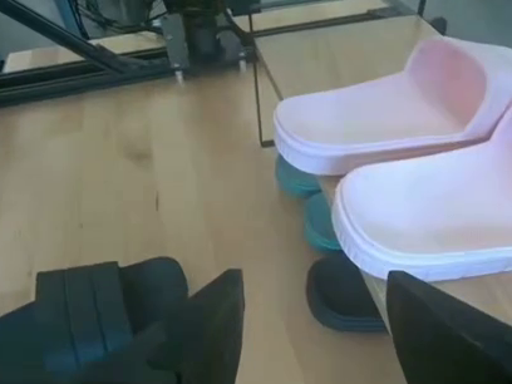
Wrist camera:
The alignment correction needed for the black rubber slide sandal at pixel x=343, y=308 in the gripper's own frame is 45mm right and 140mm down.
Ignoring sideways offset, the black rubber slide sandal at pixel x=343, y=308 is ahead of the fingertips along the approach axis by 215mm.
